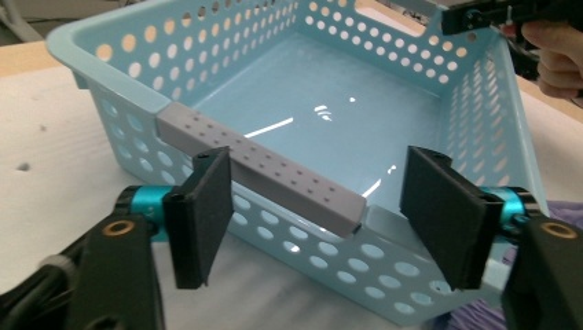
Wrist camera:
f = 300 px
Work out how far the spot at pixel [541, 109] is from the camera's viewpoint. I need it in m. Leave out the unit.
0.390
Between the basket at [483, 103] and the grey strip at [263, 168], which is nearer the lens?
grey strip
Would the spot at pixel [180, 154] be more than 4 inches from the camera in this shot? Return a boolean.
true
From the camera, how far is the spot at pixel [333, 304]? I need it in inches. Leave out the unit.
6.2
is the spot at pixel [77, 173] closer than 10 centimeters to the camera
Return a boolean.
false
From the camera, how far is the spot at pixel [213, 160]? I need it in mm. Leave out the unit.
86
